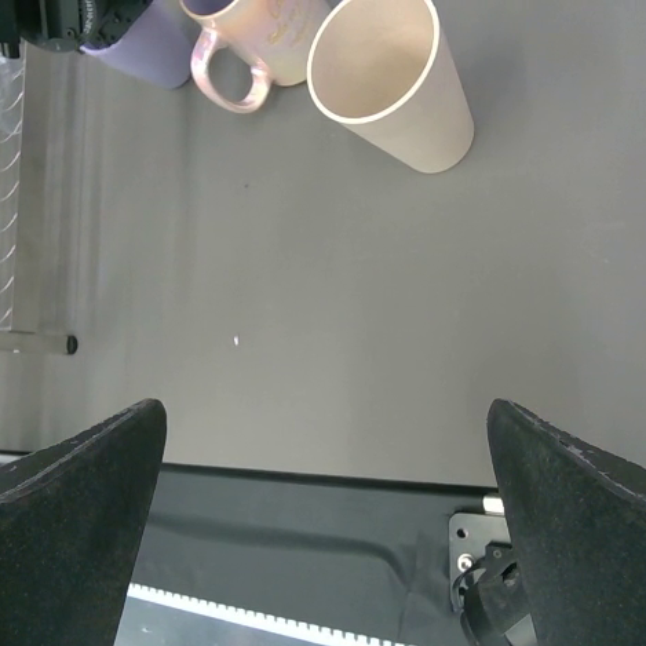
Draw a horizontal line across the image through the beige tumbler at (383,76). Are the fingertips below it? Yes.
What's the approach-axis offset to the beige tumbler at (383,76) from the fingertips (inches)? Roughly 12 in.
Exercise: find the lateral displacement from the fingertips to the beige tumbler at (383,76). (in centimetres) Best guess: 4 cm right.
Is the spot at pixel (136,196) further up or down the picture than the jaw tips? In the picture, the spot at pixel (136,196) appears further up.
